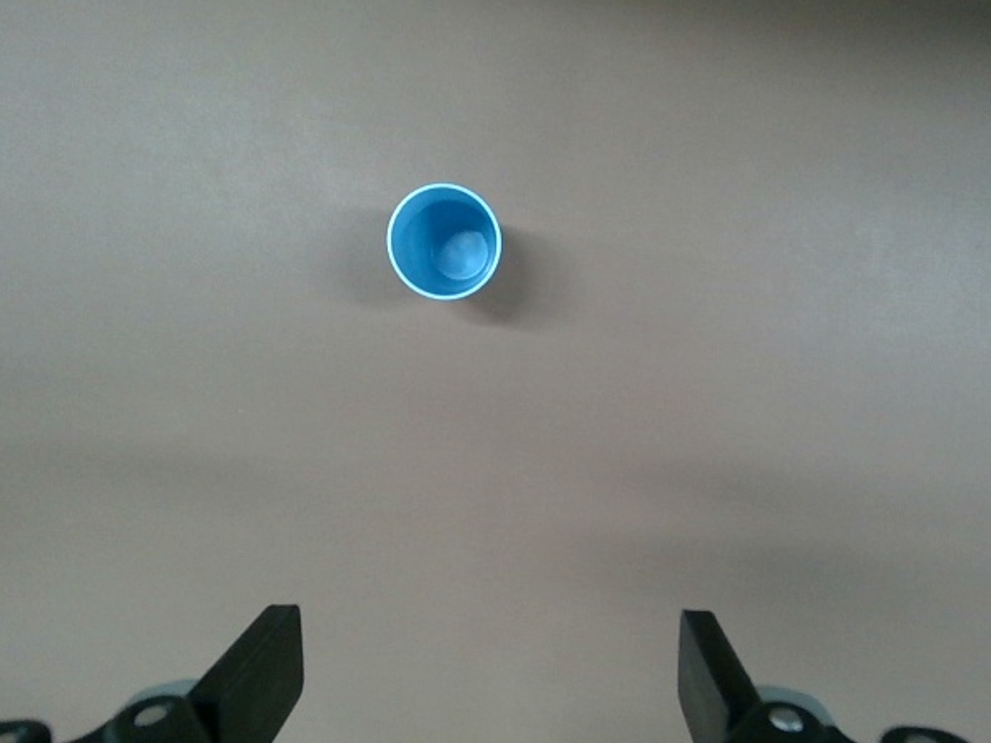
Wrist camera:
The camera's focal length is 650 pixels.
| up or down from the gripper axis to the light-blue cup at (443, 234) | up |
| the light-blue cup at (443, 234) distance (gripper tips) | 432 mm |
